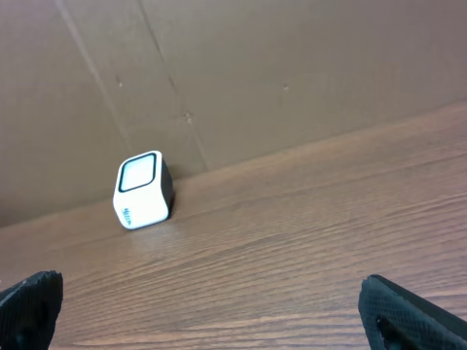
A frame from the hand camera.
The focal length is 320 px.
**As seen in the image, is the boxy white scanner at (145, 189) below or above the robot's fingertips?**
Above

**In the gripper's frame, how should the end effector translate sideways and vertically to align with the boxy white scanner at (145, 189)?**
11.1 centimetres left and 17.0 centimetres down

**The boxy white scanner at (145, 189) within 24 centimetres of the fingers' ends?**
No

